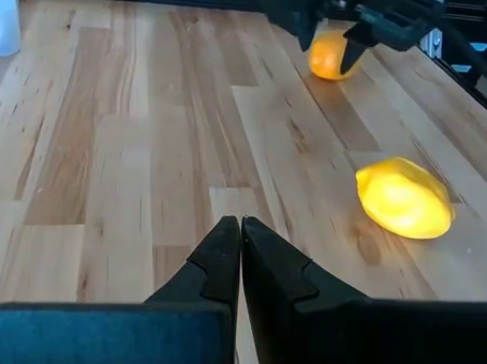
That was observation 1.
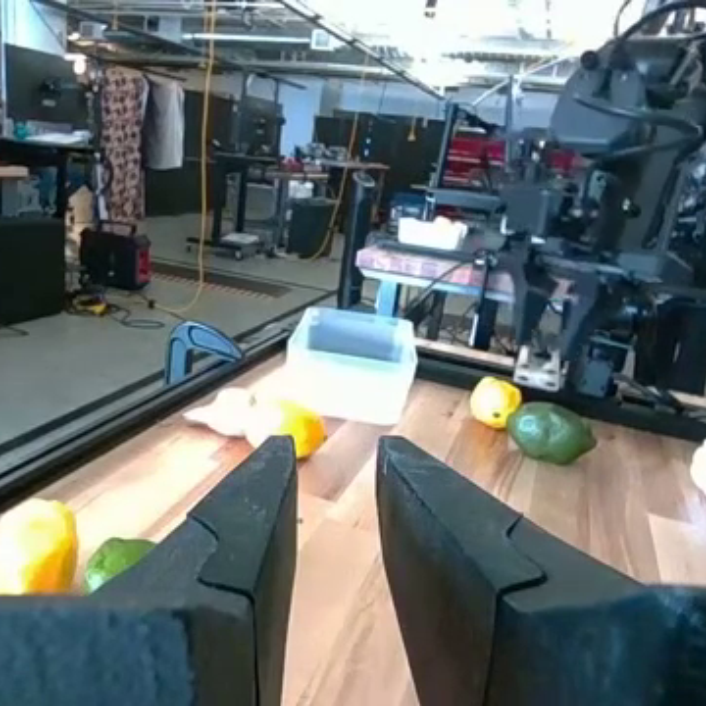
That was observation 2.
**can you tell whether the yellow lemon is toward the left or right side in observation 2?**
Right

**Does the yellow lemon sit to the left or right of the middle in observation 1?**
Right

